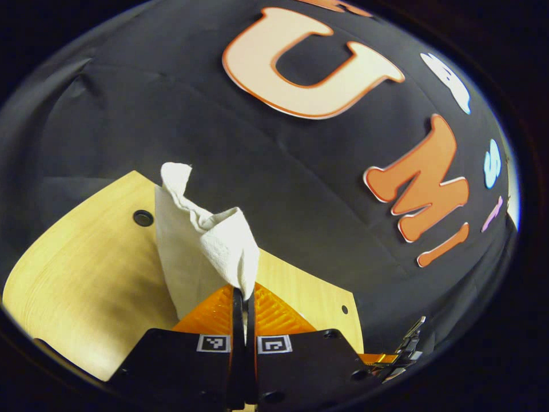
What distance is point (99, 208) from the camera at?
Around 289 mm.

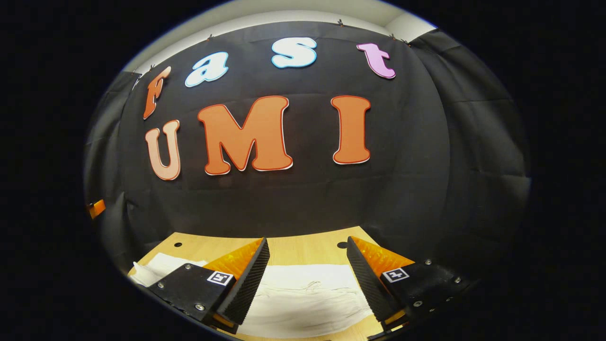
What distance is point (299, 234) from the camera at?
Around 706 mm.

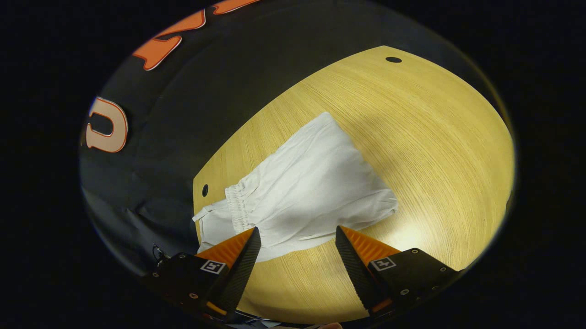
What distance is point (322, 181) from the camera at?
Around 206 mm.

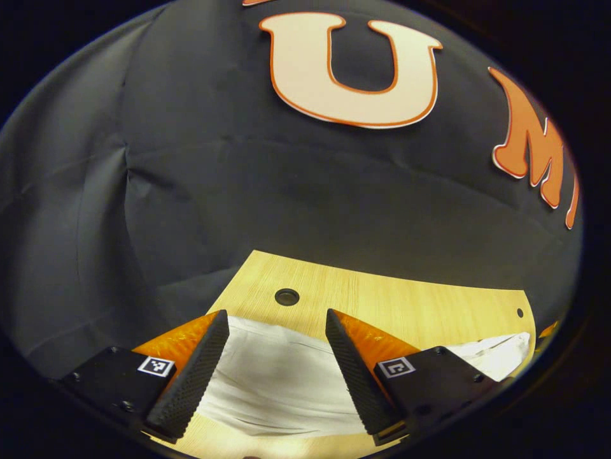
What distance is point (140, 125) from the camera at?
Around 224 mm.

